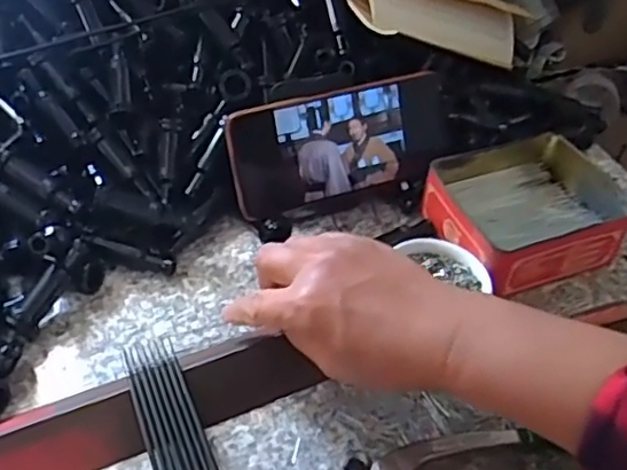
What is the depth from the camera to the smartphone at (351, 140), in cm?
49.9
